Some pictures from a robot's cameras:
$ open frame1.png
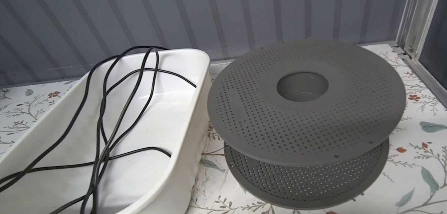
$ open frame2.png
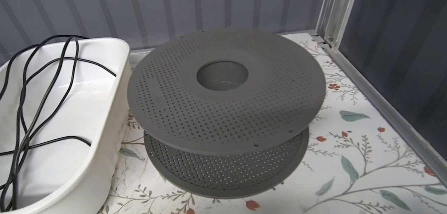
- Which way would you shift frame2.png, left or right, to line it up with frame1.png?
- right
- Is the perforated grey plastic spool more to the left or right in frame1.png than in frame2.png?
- right
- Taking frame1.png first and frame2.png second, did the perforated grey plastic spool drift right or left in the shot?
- left
